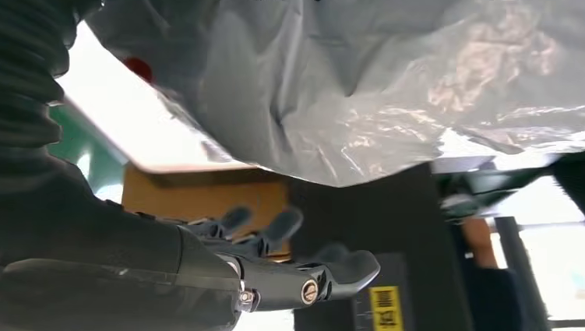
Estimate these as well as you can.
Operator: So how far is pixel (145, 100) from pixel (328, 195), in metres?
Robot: 0.189 metres
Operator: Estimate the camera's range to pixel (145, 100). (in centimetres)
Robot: 21.8 centimetres
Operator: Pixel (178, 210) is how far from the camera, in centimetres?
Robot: 38.1 centimetres
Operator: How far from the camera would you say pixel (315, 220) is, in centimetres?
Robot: 33.0 centimetres
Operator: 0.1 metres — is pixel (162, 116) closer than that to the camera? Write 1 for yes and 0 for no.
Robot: 0
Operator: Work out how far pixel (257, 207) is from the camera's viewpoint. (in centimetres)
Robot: 37.9 centimetres
